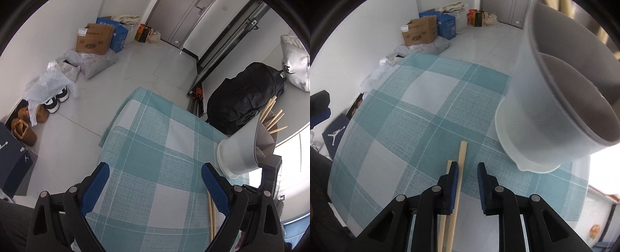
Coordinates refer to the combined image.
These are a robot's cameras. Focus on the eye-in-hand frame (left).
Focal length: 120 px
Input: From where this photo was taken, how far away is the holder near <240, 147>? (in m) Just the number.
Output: 0.208
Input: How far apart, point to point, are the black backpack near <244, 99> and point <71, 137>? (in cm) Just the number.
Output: 84.8
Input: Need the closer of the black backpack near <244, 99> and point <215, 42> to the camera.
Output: black backpack near <244, 99>
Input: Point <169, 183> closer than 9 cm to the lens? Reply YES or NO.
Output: NO
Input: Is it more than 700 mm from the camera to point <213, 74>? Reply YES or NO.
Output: YES
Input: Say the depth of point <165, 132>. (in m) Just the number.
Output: 0.242
